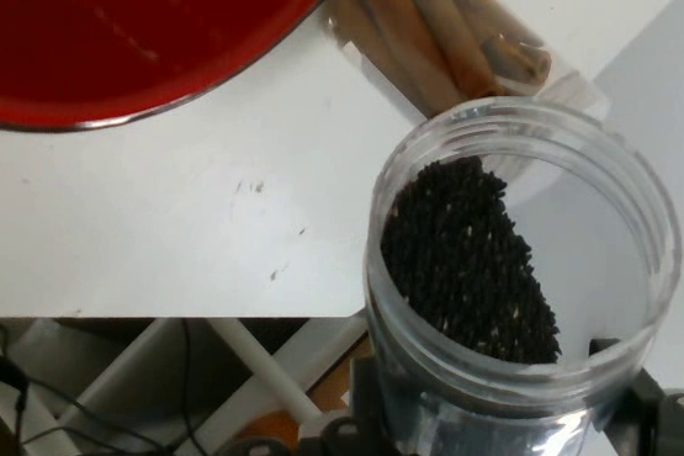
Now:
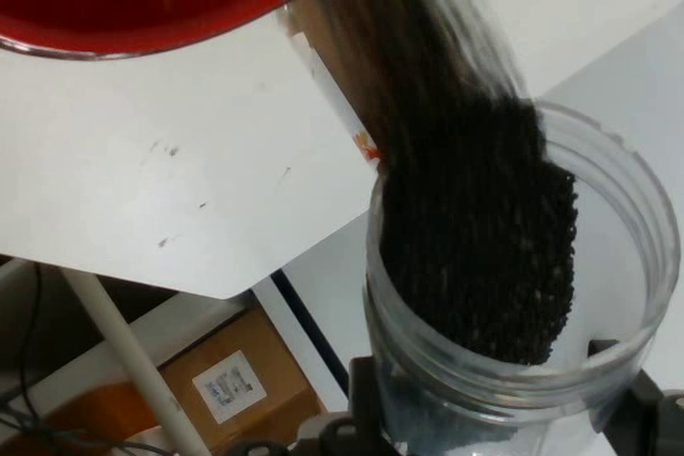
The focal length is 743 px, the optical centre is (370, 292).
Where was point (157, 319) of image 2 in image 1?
[296, 346]
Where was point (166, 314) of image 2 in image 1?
[303, 341]
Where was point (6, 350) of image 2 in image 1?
[170, 399]
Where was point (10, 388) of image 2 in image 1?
[180, 434]
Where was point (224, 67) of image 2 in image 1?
[285, 95]
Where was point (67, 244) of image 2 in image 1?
[182, 296]
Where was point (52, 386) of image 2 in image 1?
[215, 425]
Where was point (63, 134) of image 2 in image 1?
[149, 196]
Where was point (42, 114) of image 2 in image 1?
[124, 181]
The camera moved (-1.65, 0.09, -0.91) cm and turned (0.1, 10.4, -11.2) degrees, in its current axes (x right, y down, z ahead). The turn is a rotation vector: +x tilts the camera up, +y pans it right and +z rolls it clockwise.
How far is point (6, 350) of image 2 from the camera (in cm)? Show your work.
Match in image 1: (170, 399)
Lens distortion: small
Without the rotation = (170, 399) rotated by (-0.1, -10.4, 11.2) degrees = (-2, 350)
Parallax in x = -2 - 6 = -8 px, too small to triangulate
Depth by eye ≈ 129.1 cm
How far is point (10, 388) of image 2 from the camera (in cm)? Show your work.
Match in image 1: (180, 434)
Lens distortion: small
Without the rotation = (180, 434) rotated by (-0.1, -10.4, 11.2) degrees = (2, 389)
Parallax in x = 2 - 10 = -8 px, too small to triangulate
Depth by eye ≈ 129.6 cm
